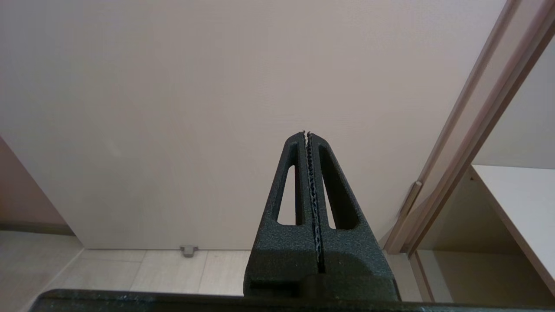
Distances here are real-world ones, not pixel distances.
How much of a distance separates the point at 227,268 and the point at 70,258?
47.9cm

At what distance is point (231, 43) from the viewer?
45.7 centimetres

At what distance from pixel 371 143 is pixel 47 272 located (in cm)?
97.1

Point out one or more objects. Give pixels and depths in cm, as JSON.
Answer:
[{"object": "door", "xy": [217, 108], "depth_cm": 53.5}]

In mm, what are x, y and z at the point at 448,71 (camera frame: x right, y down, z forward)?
(296, -152, 482)

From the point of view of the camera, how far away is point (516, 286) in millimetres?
719

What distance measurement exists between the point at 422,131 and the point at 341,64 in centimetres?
22.9

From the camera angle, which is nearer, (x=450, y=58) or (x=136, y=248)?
(x=450, y=58)

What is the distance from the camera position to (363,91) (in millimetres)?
510

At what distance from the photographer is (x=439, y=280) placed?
736 millimetres

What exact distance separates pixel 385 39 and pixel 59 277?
1.028 metres

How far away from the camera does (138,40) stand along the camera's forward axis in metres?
0.456

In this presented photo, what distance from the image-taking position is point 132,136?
0.579 meters

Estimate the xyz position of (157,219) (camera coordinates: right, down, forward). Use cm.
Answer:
(-33.0, 16.5, 75.5)

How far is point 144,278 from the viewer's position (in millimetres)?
795

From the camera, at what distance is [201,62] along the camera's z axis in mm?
477

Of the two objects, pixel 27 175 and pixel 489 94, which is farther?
pixel 27 175

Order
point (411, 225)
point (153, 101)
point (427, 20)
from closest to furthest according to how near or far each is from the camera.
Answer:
point (427, 20) < point (153, 101) < point (411, 225)
